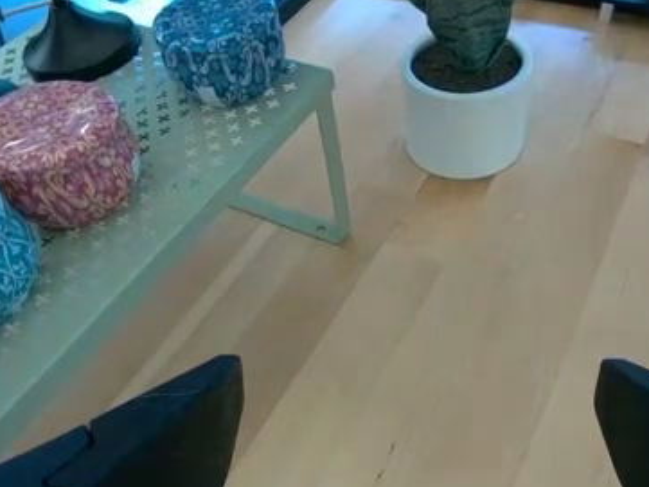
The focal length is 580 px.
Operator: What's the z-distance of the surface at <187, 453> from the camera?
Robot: 8cm
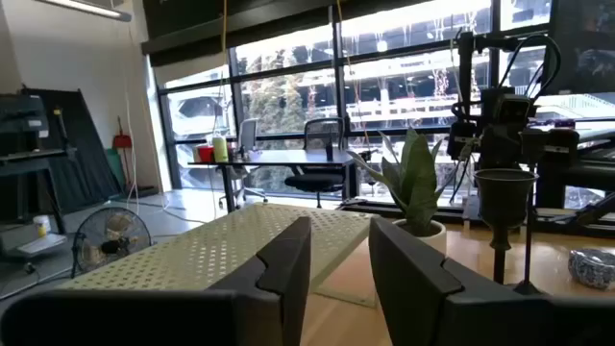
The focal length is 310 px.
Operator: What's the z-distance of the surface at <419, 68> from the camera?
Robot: 323cm
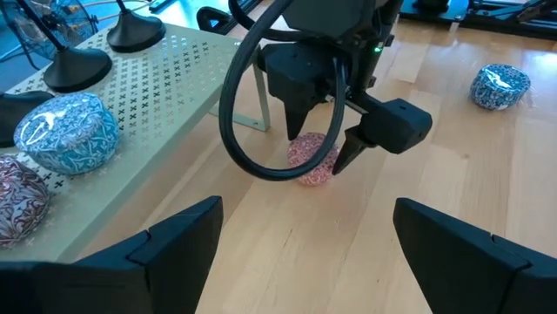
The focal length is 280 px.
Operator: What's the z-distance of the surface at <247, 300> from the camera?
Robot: 28cm
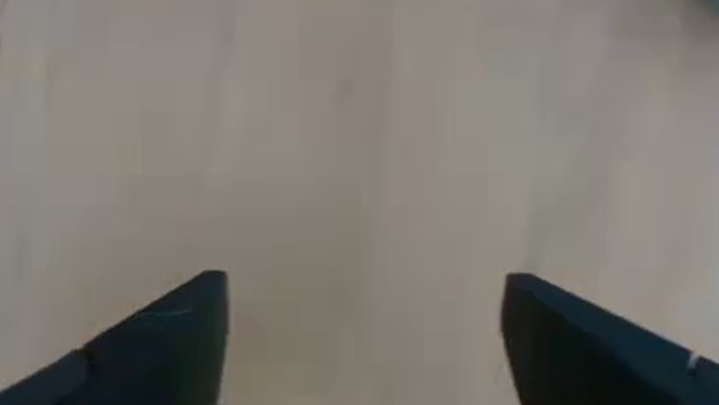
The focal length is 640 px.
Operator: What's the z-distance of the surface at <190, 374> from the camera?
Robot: 8cm
